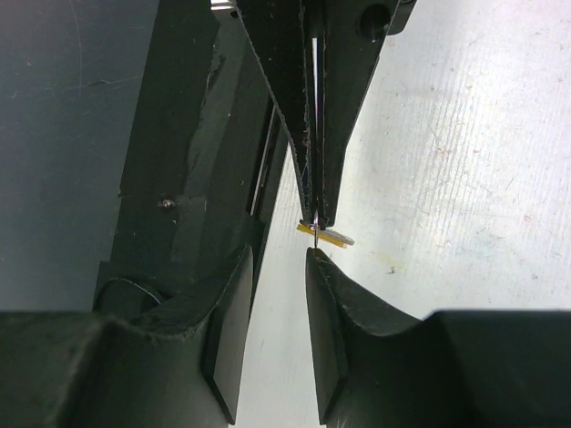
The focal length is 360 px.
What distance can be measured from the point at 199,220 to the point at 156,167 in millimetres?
69

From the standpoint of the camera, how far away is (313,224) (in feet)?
0.470

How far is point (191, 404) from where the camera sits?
0.063m

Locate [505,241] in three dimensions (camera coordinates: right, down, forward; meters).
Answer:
(0.165, 0.021, 0.267)

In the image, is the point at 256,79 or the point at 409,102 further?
the point at 256,79

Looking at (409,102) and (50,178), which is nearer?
(409,102)

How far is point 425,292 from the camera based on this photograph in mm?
279

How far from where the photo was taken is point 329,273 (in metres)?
0.111

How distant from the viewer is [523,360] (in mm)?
31

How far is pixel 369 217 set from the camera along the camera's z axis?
292 mm

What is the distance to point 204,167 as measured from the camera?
1.079ft

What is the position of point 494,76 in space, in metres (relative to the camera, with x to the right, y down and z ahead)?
(0.161, -0.106, 0.273)

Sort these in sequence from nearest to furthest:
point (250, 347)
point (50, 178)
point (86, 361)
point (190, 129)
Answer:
point (86, 361) < point (250, 347) < point (190, 129) < point (50, 178)

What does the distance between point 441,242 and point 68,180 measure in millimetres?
360

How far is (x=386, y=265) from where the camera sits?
287 mm

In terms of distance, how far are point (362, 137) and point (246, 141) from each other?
0.335 feet

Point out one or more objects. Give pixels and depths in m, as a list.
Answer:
- table [469,177]: 0.275 m

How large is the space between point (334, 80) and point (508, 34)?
25.1cm
